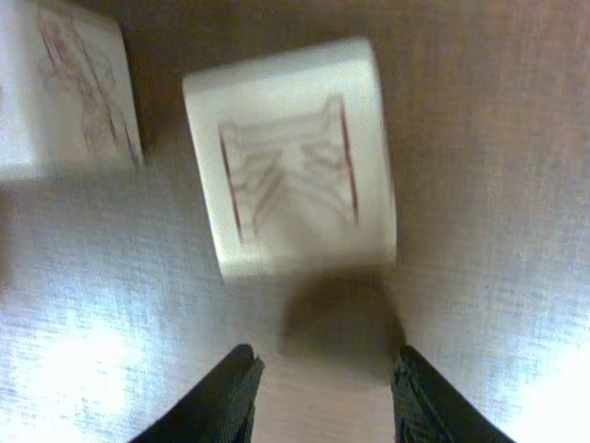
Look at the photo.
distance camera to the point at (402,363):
3 in
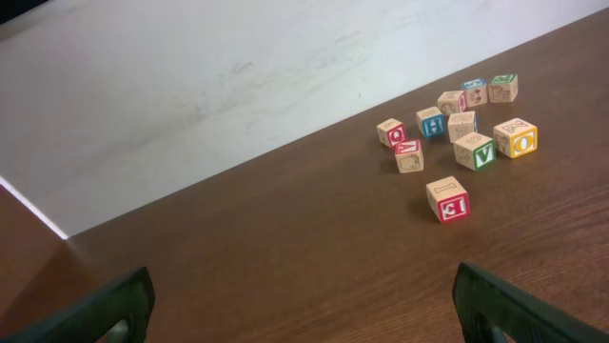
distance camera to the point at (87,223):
26 in
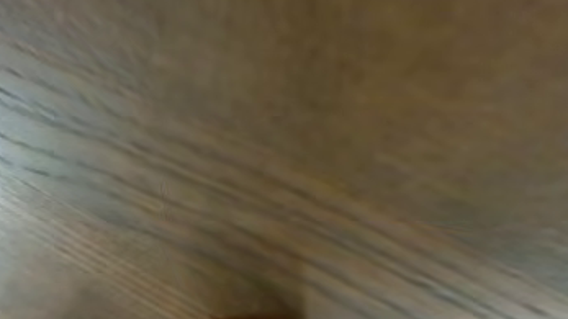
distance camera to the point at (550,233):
5 in
